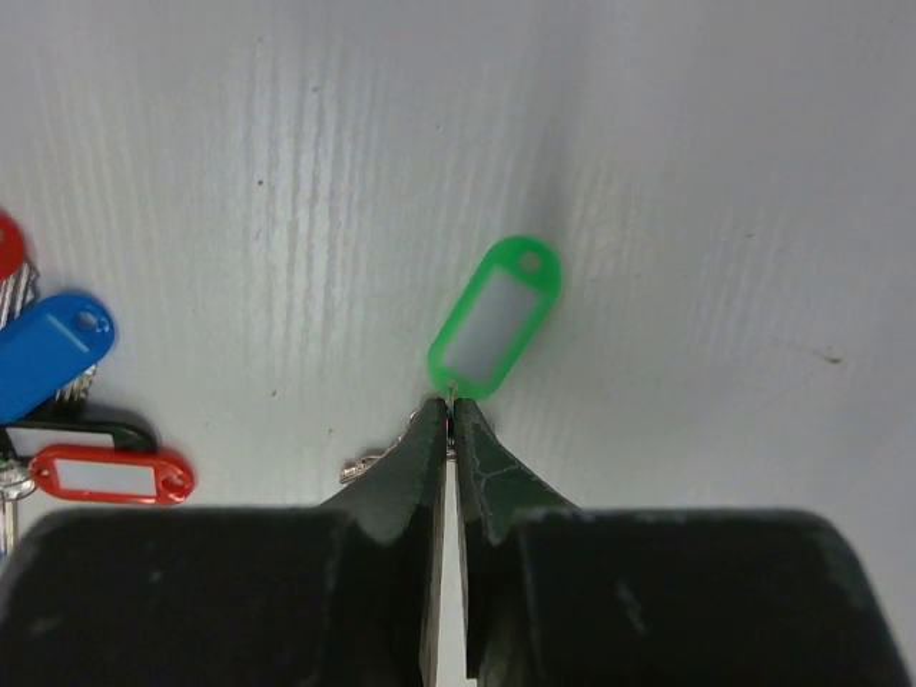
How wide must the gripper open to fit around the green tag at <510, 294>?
Looks like 2.2 centimetres.

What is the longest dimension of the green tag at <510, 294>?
About 4.9 centimetres.

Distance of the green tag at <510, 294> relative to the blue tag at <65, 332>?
It comes to 12.8 centimetres.

